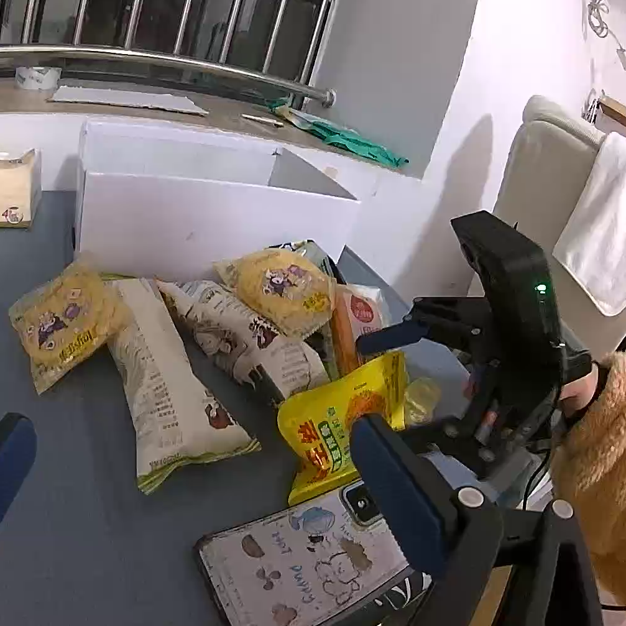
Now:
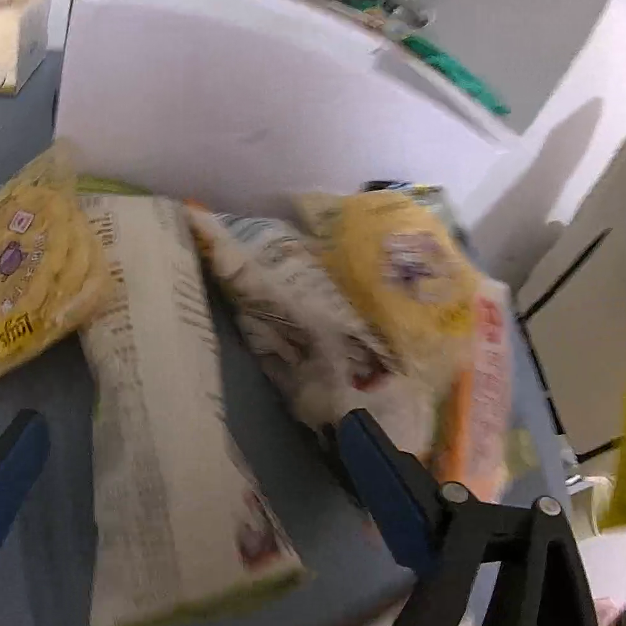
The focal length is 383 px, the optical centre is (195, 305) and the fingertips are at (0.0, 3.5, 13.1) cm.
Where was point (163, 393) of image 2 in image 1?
[161, 357]
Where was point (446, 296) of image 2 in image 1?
[306, 293]
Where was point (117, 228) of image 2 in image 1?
[123, 293]
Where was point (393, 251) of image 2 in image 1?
[270, 278]
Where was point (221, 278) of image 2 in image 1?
[182, 316]
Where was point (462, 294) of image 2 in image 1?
[318, 290]
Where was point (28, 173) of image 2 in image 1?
[70, 271]
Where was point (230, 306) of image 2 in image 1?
[190, 331]
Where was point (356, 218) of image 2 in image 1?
[246, 267]
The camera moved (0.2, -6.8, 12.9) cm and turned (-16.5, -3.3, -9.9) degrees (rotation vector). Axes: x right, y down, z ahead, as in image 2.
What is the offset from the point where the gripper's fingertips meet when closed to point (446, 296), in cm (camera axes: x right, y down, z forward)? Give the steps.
Same point in image 1: (306, 293)
Lens distortion: too large to triangulate
Depth by eye ≈ 13.6 cm
Right of the camera ≈ 10.5 cm
Down from the camera ≈ -0.4 cm
Offset = (right, down, depth) - fingertips = (10.5, -0.4, 13.6) - (0.0, 3.5, 13.1) = (10.5, -3.9, 0.5) cm
Between the fingers? no
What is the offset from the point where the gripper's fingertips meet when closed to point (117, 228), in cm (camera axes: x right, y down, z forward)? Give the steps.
Same point in image 1: (123, 293)
Lens distortion: small
Corrected for the turn = (123, 293) rotated by (16.5, 3.3, 9.9) degrees = (155, 168)
Parallax in y = 168 - 228 = -60 px
Pixels from centre = 168 - 305 = -137 px
Depth = (focal length * move down - pixels from centre * move ahead) / parallax = (383 * (-6.8) - (-137) * 12.9) / (-60) = (-2604.4 - (-1767.3)) / (-60) = -837.1 / (-60) = 14.0 cm
Right of the camera = (x - centre x) * depth / focal length = (117 - 195) * 14.0 / 383 = -2.9 cm
Down from the camera = (y - centre y) * depth / focal length = (228 - 305) * 14.0 / 383 = -2.8 cm
Offset = (right, down, depth) - fingertips = (-2.9, -2.8, 14.0) - (0.0, 3.5, 13.1) = (-2.9, -6.3, 0.9) cm
Between the fingers? no
